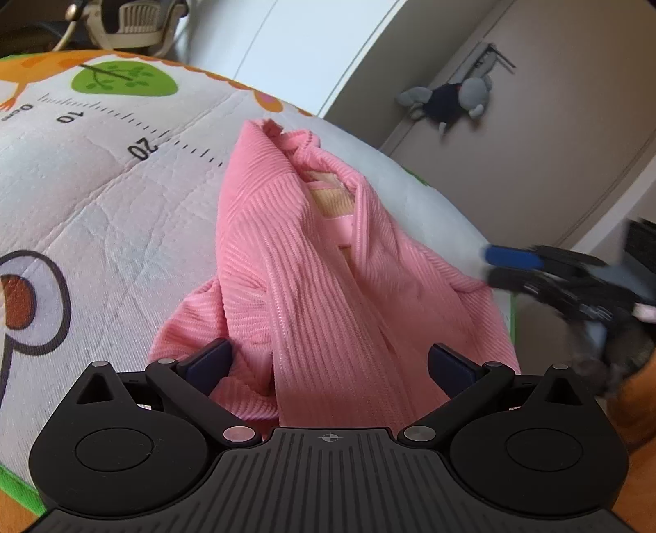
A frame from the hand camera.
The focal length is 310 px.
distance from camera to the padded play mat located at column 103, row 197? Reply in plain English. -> Roughly 16.7 cm from the viewpoint.
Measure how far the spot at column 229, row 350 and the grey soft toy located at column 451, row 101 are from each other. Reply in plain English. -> Estimated: 112.3 cm.
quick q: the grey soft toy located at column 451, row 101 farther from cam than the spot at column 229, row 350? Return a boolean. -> True
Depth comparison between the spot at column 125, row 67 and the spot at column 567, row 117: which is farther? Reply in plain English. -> My answer is the spot at column 567, row 117.
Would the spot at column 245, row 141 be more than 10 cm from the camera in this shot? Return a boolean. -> True
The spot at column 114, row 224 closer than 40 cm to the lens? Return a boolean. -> True
